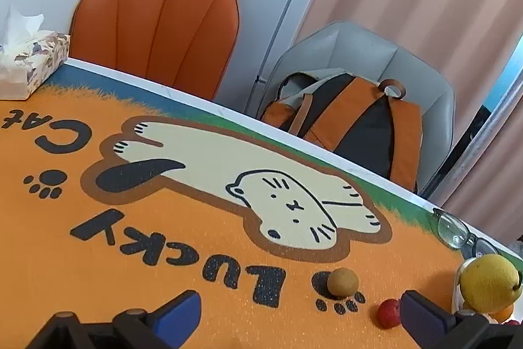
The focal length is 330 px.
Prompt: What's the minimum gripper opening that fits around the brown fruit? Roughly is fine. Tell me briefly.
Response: 28 mm, roughly.

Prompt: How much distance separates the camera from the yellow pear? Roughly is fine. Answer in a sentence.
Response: Its depth is about 265 mm.

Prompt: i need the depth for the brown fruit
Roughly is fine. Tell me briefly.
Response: Depth: 270 mm.

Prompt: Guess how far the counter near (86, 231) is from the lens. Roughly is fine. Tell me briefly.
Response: Roughly 218 mm from the viewpoint.

